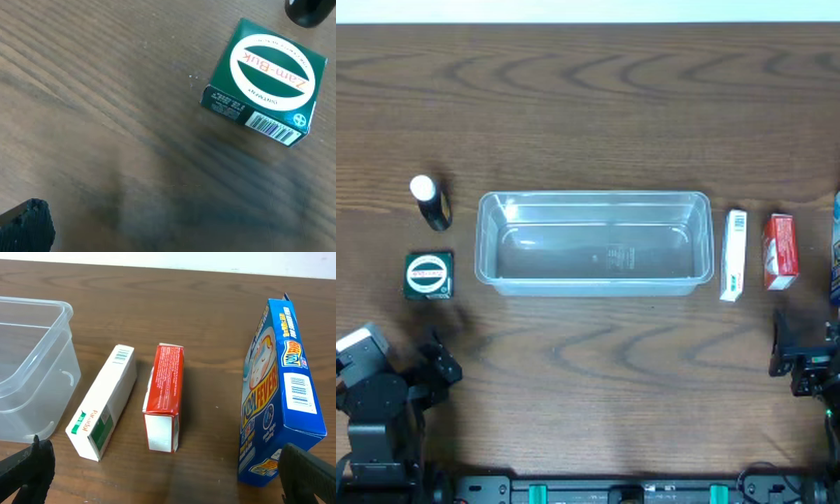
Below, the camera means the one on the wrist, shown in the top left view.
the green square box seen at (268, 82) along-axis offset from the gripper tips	115 mm
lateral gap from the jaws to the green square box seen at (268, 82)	40 mm right
